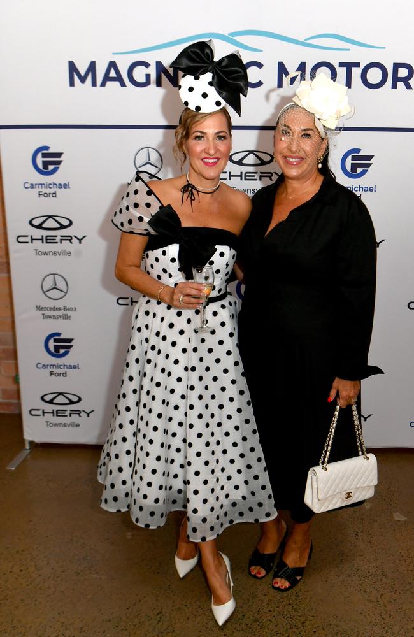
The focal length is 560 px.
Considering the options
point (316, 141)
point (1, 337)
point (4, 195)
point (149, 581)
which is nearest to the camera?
point (316, 141)

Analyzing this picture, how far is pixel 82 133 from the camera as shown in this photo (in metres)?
3.04

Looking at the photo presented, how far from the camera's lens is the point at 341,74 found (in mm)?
2922

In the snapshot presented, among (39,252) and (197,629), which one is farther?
(39,252)

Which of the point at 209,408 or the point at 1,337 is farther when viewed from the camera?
the point at 1,337

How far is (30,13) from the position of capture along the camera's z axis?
288 centimetres

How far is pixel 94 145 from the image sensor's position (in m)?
3.05

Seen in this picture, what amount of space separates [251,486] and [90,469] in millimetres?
1333

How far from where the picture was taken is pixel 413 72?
9.51ft

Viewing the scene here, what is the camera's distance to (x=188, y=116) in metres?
2.07

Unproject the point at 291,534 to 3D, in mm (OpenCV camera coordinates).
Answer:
(376, 964, 2500)

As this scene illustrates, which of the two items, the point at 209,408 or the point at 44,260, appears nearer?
the point at 209,408

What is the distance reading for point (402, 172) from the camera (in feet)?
10.00

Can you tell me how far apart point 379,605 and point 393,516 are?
66 centimetres

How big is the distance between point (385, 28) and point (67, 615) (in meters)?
3.10

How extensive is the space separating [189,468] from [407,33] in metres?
2.40

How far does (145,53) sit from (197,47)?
3.31 ft

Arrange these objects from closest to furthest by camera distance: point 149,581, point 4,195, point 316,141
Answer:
point 316,141
point 149,581
point 4,195

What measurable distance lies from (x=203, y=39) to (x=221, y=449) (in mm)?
2070

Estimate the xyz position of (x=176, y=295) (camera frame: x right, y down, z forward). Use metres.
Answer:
(-0.11, -0.08, 2.01)

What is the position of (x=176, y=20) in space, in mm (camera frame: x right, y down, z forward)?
(-158, -1520, 2861)

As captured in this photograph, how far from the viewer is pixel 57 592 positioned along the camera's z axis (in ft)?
7.79

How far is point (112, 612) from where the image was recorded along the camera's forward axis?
7.43 ft
